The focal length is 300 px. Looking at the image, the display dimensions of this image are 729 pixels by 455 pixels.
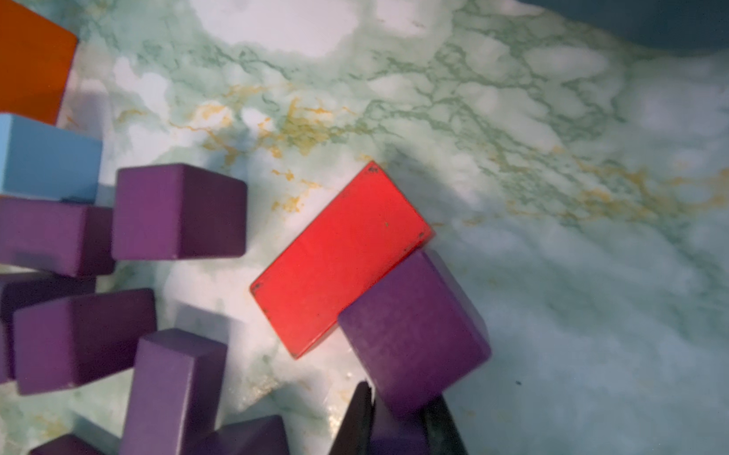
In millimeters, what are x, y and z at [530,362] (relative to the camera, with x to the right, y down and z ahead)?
(54, 41, 92)

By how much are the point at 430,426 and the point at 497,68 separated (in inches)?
4.19

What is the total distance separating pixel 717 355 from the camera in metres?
0.077

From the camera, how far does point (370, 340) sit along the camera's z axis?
7.7 cm

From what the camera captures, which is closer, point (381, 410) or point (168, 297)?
point (381, 410)

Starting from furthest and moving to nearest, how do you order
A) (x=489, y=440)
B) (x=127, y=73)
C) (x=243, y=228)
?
(x=127, y=73), (x=243, y=228), (x=489, y=440)

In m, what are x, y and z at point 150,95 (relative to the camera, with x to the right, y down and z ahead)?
(-0.101, -0.058, 0.149)

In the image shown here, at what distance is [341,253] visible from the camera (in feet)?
0.323

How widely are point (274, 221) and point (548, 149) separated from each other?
0.104 metres

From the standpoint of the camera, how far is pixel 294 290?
0.335 feet

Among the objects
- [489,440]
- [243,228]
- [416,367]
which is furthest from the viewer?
[243,228]

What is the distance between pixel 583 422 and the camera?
8.6cm

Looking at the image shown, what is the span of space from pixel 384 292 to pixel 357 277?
0.021 m

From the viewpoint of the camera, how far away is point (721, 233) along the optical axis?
79 mm

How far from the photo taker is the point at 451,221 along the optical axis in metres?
0.102

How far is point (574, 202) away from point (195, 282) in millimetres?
149

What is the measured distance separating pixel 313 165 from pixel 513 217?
0.076 m

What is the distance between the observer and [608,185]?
0.290ft

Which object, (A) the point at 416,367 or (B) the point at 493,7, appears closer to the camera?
(A) the point at 416,367

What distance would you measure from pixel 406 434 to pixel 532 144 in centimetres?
9.0

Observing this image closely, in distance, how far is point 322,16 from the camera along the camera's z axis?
12.5 cm

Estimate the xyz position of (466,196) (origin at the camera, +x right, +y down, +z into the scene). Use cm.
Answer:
(3.6, -1.0, 10.2)
